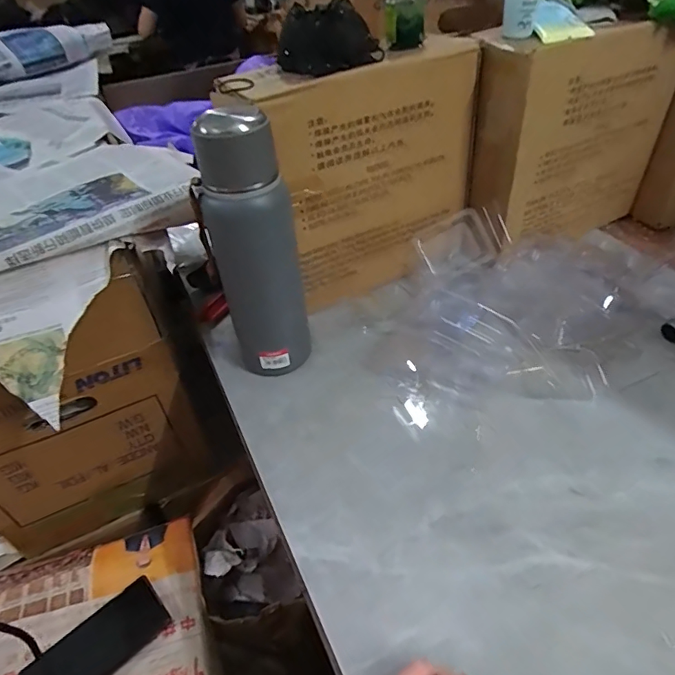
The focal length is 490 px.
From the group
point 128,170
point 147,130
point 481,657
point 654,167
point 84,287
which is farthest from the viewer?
point 147,130

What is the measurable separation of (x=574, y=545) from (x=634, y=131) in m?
0.560

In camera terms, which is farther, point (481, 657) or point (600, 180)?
point (600, 180)

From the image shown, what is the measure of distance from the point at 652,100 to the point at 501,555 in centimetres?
62.0

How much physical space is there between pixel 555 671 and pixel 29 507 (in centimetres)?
71.7

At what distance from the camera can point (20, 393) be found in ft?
1.469

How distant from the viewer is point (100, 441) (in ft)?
2.298

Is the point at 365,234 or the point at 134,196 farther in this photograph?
the point at 365,234

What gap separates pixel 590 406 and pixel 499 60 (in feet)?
1.310

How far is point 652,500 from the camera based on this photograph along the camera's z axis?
0.418 m

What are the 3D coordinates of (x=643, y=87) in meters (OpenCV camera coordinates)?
(0.391, -0.319, 0.622)

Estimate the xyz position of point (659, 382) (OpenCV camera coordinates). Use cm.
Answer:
(34.2, 4.8, 51.8)

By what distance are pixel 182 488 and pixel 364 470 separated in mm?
503

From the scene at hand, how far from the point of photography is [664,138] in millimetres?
693

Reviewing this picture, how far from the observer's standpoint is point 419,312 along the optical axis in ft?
2.020

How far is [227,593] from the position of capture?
71.0cm

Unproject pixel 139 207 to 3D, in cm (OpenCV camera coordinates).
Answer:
(-21.7, -14.2, 53.3)

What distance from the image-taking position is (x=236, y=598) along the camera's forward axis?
0.700m

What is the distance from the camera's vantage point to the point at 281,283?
0.514 meters

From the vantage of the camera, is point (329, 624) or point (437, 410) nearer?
point (329, 624)

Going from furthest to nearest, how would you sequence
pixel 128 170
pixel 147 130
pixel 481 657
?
pixel 147 130
pixel 128 170
pixel 481 657

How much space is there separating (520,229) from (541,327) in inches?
5.62

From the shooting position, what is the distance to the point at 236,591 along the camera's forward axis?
0.705 meters
